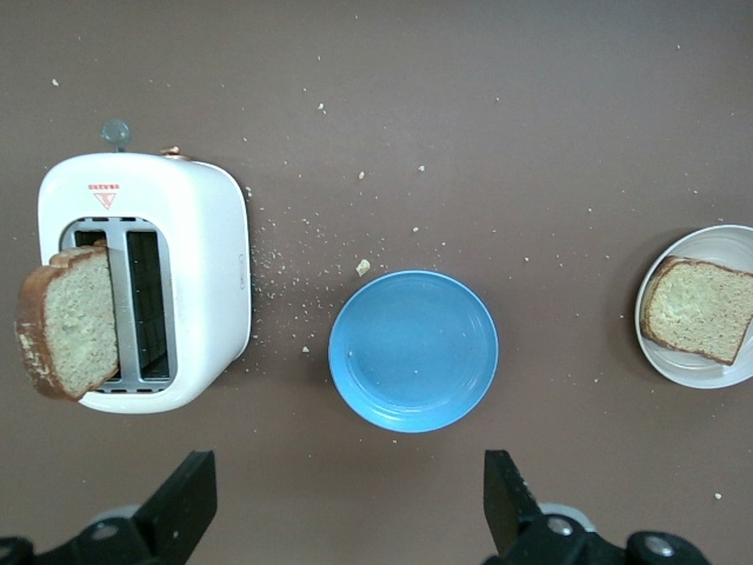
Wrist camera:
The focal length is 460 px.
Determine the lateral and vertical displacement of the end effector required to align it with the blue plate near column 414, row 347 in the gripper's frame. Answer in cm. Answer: It's 5.1 cm right and 4.4 cm down in the gripper's frame.
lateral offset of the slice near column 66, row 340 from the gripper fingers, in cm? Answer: Roughly 21.3 cm left.
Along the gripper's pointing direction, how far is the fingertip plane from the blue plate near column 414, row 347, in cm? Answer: I'd say 38.2 cm.
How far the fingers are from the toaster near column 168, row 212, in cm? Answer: 27.9 cm in a straight line.
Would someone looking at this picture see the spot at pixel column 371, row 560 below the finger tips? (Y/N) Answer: Y.
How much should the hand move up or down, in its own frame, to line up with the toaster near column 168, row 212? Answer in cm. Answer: In the gripper frame, the vertical correction needed to align with the toaster near column 168, row 212 is 10.4 cm up.
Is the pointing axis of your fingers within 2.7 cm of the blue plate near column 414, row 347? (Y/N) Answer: N
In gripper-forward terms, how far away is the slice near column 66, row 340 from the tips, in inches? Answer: I'd say 6.2 in.
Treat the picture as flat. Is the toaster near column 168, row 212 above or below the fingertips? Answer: The toaster near column 168, row 212 appears above the fingertips in the picture.
